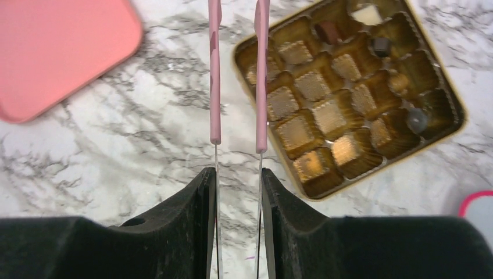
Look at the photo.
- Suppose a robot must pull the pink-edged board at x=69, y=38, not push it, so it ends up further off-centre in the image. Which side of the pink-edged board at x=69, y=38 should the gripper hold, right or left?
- Left
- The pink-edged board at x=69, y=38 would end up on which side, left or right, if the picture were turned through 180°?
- Right
